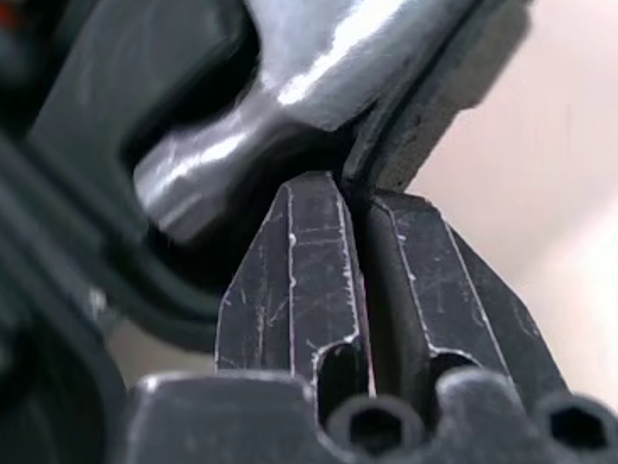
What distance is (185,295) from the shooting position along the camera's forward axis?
0.10 meters

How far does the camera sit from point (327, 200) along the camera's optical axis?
0.08 meters

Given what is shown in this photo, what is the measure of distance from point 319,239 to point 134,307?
0.04 m

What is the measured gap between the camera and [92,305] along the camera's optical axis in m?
0.10

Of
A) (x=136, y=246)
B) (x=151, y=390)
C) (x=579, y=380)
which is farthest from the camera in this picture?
(x=579, y=380)

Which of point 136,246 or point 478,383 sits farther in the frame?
point 136,246

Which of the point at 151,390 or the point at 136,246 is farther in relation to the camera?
the point at 136,246

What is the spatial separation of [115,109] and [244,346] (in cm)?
4.9

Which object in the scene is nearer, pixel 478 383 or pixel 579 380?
pixel 478 383

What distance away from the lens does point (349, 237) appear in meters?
0.07

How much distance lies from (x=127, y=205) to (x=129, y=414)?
0.197ft

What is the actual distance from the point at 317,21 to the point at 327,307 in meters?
0.04

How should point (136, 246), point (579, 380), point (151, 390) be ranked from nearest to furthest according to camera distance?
point (151, 390), point (136, 246), point (579, 380)

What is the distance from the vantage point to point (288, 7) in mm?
82

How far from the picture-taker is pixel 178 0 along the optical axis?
3.50 inches

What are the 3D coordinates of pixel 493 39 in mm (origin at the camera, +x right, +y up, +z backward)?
(23, 24, -81)

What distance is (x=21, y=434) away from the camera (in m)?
0.10

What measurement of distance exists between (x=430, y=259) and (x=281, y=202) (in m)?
0.02

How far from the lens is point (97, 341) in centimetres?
10.1

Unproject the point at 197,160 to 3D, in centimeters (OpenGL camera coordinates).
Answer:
(-1.5, 1.0, -9.2)

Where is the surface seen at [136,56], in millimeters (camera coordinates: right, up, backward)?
(-24, 25, -93)

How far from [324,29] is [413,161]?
2.4 centimetres

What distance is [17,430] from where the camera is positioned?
0.318 feet
